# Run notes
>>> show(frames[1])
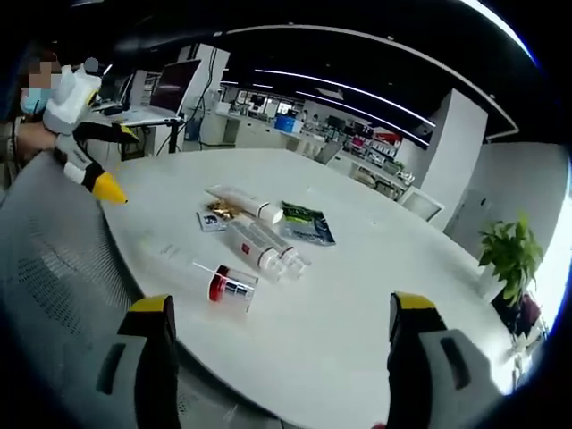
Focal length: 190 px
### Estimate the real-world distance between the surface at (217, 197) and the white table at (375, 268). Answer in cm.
38.3 cm

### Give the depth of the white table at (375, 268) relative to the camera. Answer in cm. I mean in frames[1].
35.3 cm

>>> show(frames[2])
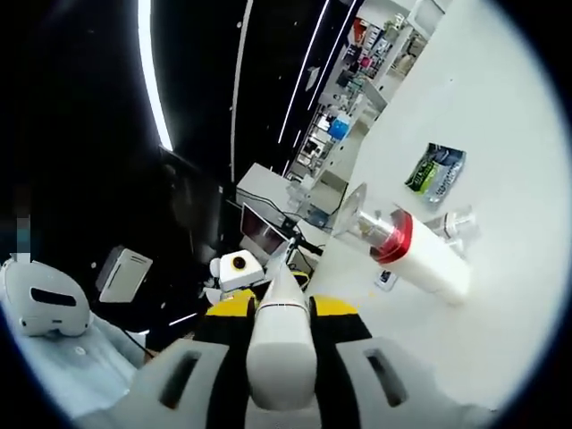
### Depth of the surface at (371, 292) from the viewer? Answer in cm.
29.0 cm

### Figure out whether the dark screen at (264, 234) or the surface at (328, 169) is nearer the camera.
the dark screen at (264, 234)

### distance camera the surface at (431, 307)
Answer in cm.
14.8 cm

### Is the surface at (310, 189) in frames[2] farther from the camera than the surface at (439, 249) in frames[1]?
yep

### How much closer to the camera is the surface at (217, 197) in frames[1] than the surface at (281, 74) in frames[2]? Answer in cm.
283.8 cm

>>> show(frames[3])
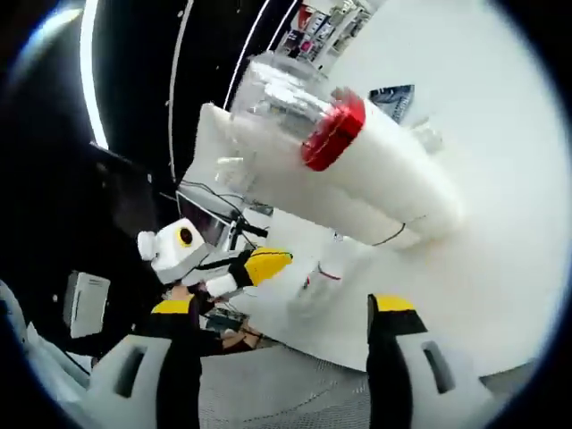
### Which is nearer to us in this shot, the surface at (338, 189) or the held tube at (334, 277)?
the surface at (338, 189)

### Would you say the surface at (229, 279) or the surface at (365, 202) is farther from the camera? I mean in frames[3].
the surface at (229, 279)

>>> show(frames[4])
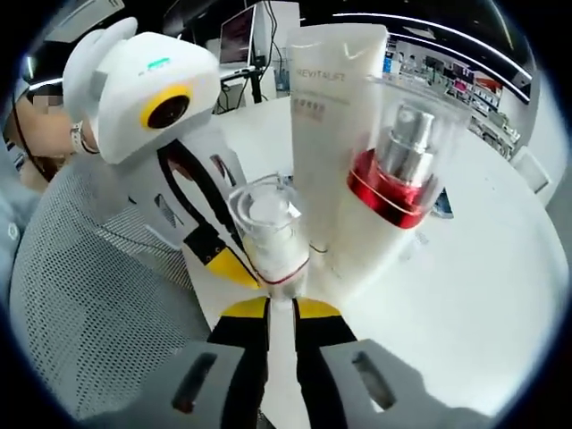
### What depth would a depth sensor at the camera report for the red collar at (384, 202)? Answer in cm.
6.2 cm

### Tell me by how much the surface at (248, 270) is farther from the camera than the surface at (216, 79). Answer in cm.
6.3 cm

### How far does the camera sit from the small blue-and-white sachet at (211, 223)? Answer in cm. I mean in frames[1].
32.2 cm

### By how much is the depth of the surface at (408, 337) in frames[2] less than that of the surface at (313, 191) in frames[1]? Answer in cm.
49.0 cm

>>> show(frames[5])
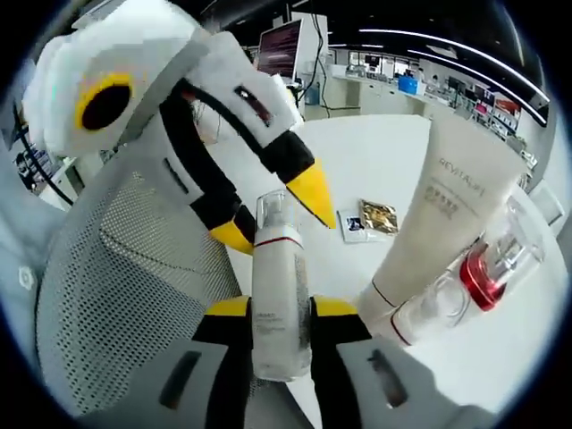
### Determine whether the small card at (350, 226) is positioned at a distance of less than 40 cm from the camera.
yep

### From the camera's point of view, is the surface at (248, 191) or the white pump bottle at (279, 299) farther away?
the surface at (248, 191)

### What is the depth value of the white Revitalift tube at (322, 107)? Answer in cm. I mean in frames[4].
7.9 cm

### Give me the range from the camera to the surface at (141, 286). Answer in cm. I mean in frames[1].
17.0 cm

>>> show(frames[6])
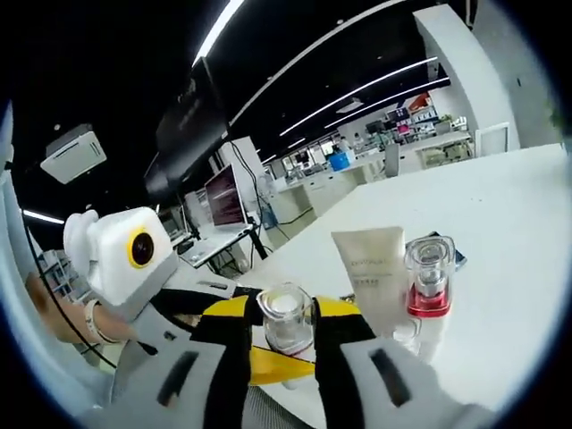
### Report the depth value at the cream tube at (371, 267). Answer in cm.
13.0 cm

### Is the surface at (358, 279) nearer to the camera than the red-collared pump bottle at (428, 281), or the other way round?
the red-collared pump bottle at (428, 281)

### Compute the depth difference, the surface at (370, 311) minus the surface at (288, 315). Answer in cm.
4.8 cm

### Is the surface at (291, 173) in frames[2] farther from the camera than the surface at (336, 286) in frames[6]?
yep

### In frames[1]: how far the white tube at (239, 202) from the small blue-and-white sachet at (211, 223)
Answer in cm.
9.2 cm

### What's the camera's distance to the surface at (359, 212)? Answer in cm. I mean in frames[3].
11.1 cm

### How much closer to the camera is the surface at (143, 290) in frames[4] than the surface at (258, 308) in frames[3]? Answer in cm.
30.1 cm

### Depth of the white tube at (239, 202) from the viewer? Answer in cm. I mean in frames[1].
39.5 cm

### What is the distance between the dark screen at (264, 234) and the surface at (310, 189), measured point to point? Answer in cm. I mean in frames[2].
292.9 cm

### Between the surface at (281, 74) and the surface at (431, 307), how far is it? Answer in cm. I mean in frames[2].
439.2 cm

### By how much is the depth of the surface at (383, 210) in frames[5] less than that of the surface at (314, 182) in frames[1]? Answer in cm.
47.8 cm

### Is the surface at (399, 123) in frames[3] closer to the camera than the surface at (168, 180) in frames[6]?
yep

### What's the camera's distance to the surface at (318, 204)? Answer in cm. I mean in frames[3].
11.4 cm

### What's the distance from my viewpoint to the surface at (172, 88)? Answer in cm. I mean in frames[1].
52.6 cm

